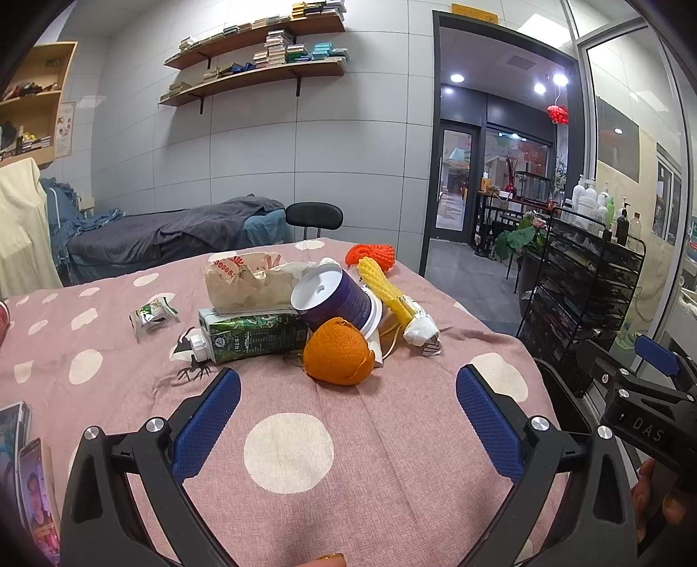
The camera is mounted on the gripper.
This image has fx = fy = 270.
How far off is point (244, 215) from point (417, 409) (millimeters)?
Answer:
1005
Depth-wise, which is further back, point (539, 393) or point (394, 320)?
Answer:
point (394, 320)
Is the orange peel at (339, 358) more distant from the camera than 100mm?
Answer:
yes
